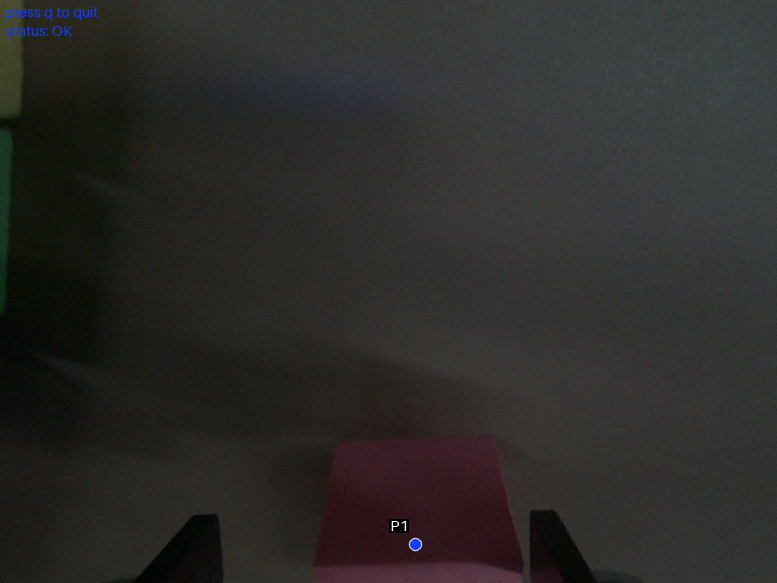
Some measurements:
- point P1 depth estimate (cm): 15.6
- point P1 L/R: right
